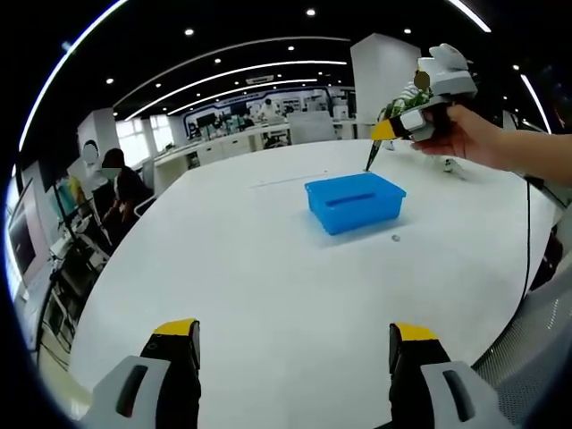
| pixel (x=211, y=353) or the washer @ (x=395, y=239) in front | Pixel (x=211, y=353) |
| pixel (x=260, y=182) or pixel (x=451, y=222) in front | Pixel (x=451, y=222) |
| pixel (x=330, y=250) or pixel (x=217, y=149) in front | Pixel (x=330, y=250) |
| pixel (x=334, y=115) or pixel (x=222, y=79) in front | Pixel (x=334, y=115) |
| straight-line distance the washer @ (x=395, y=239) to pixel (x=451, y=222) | 16.3 centimetres |
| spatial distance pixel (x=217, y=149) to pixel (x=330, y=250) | 258.3 centimetres |
